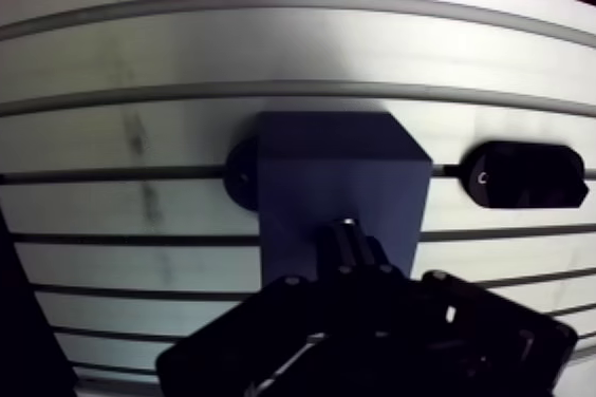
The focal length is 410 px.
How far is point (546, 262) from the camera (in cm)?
28.1
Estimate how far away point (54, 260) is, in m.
0.276
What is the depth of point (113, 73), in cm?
21.0
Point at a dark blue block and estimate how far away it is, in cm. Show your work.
Location: (345, 167)
Endpoints: (258, 198), (426, 190)
Apparent size = sqrt((426 - 258)**2 + (198 - 190)**2) = 168 px
Actual size ~ 7.3 cm
Depth = focal length * actual size / apparent size = 410 * 7.3 / 168 = 17.8 cm
